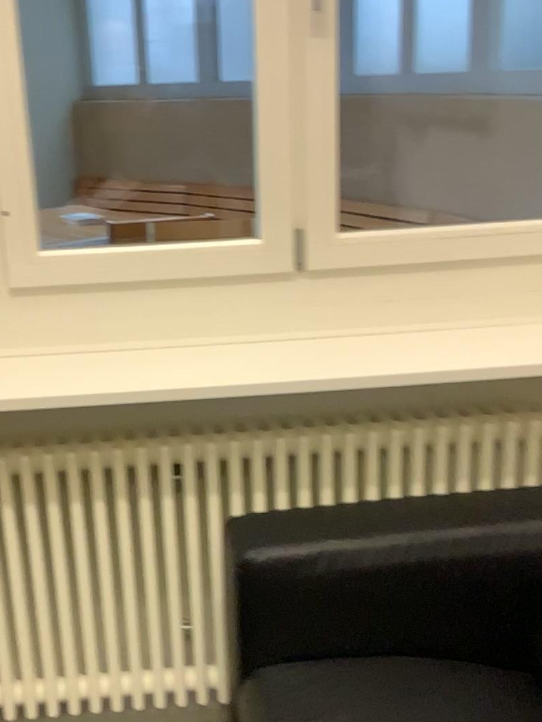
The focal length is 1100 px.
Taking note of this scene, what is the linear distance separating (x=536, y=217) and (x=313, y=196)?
1044 mm

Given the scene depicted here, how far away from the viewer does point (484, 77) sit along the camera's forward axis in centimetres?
356

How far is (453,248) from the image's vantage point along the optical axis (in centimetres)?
232

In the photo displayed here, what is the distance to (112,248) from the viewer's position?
2298mm

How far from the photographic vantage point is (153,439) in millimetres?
2182

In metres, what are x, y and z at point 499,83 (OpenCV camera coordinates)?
(0.68, -0.83, 3.44)

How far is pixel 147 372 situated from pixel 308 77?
2.16 feet

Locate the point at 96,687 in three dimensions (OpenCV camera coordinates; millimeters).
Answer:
(-367, 688, 2268)

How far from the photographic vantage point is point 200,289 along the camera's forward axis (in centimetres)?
231

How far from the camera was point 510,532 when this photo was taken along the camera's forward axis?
6.58ft

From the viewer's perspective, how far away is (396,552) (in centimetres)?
194

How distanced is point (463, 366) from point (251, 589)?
0.57 m

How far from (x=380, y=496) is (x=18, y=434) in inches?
28.7

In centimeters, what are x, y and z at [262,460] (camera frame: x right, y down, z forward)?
(-2, 20, 221)

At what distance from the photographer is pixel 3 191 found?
2203mm

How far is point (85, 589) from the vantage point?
225cm
